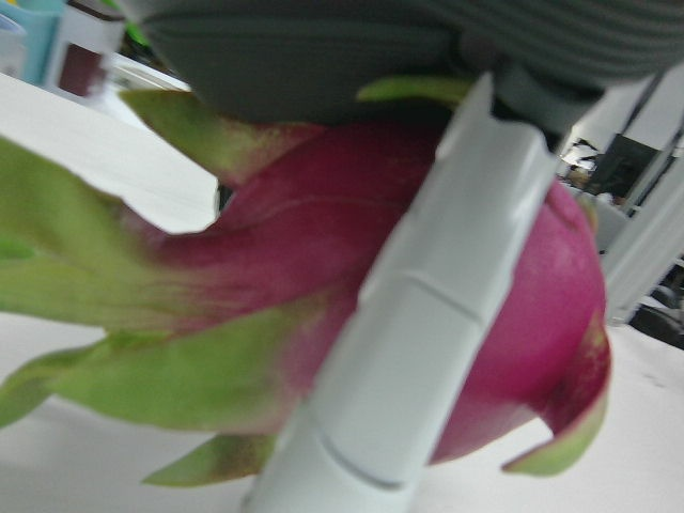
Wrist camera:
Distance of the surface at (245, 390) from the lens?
approx. 9.0 cm
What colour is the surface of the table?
White.
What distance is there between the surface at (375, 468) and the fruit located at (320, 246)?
approx. 3.9 cm
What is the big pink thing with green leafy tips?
It's a dragon fruit.
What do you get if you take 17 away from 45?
Taking 17 away from 45 leaves 28.
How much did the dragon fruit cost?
Can't tell from the photo.
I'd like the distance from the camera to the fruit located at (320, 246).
approx. 8.9 cm
